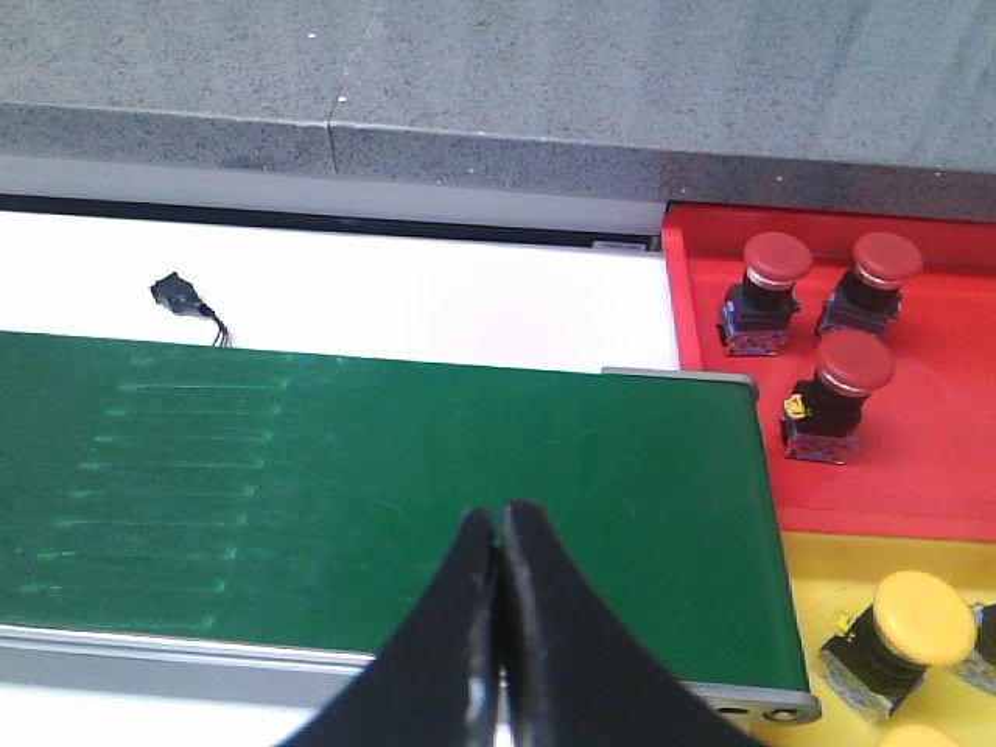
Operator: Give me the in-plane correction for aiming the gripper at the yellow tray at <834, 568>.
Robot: Right: 7 inches; down: 6 inches.
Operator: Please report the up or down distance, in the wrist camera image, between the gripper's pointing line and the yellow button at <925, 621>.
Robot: Down: 5 inches.
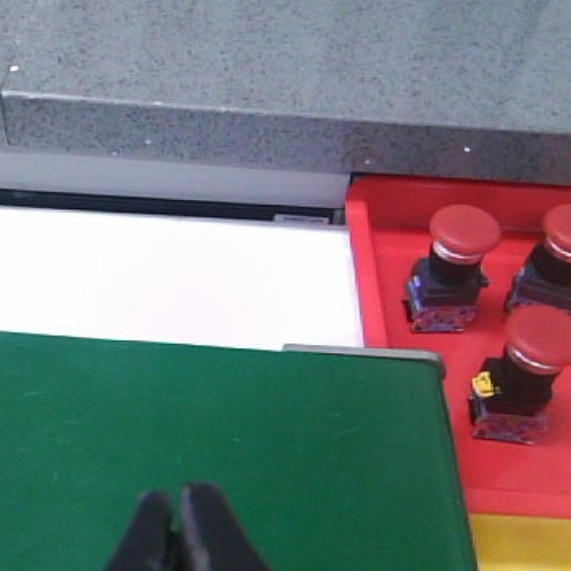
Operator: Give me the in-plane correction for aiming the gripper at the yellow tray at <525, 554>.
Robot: Right: 7 inches; down: 6 inches.
